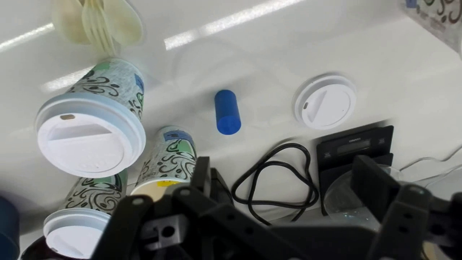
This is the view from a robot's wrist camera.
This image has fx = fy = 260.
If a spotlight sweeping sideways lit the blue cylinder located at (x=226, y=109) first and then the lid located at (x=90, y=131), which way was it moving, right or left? Left.
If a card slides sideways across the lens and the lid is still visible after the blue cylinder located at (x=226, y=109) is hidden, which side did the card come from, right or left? Right.
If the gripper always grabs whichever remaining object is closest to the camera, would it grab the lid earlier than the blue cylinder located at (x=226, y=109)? Yes.
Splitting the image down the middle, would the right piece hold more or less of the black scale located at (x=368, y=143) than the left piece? More.
